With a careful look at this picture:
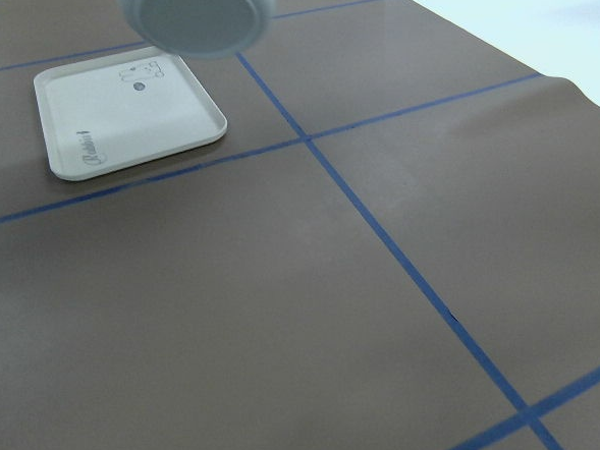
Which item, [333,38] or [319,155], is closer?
[319,155]

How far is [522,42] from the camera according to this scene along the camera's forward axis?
3.382 feet

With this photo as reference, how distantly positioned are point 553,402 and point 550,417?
0.043 ft

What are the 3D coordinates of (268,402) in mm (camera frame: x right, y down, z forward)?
(-24, 135, 358)

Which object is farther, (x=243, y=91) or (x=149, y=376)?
(x=243, y=91)

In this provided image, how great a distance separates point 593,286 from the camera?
42.6 cm

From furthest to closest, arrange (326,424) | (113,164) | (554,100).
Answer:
(554,100), (113,164), (326,424)

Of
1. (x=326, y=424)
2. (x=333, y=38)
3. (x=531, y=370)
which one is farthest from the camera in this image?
(x=333, y=38)

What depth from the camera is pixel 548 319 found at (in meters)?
0.402

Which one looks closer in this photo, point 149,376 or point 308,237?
point 149,376

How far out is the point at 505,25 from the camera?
43.06 inches

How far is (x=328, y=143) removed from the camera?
60.2 cm

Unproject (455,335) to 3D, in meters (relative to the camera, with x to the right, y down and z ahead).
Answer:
(0.131, 0.093, 0.394)

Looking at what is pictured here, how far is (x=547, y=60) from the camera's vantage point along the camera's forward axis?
0.963 m

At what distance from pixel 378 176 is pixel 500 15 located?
2.773 feet

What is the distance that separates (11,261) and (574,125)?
2.241 feet

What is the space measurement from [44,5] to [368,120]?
2.596ft

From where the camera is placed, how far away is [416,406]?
352mm

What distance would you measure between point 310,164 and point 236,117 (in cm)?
14.9

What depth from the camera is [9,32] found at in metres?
0.897

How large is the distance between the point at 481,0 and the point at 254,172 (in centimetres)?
98.9

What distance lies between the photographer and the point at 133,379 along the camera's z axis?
375mm

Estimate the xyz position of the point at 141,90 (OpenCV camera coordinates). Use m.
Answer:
(-0.239, -0.203, 0.711)
